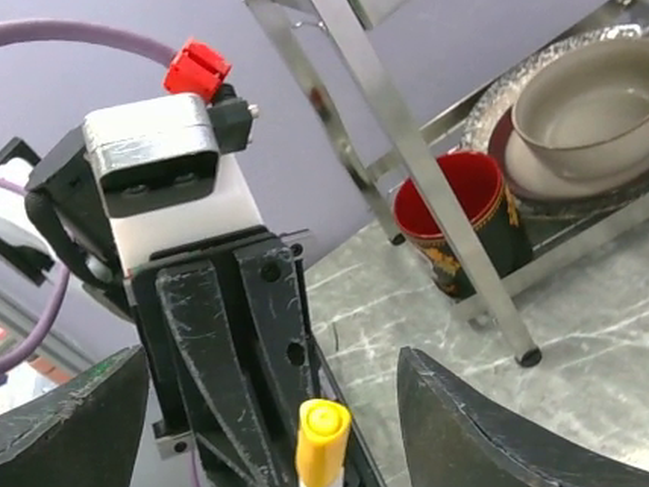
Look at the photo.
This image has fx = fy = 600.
whats the distance gripper tips -> the yellow-orange pen cap located at (325, 419)
Reply in plain English.

Looks like 0.020 meters.

